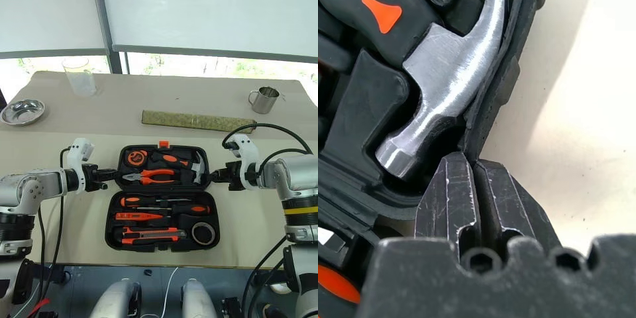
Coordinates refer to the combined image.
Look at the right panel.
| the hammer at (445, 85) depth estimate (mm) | 111 |
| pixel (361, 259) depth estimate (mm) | 131 |
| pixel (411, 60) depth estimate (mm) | 114 |
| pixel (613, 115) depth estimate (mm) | 122 |
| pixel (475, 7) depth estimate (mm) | 114 |
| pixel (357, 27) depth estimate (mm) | 122 |
